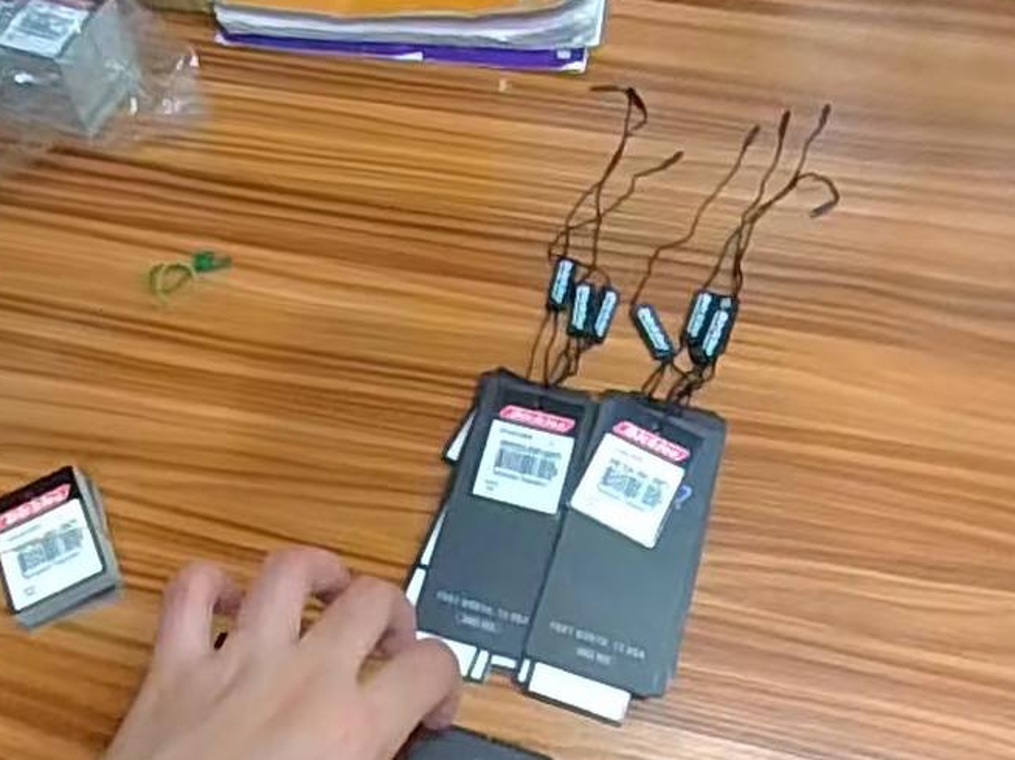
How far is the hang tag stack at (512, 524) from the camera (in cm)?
41.0
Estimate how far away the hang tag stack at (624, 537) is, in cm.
39.8
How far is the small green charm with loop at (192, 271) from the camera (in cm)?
48.5
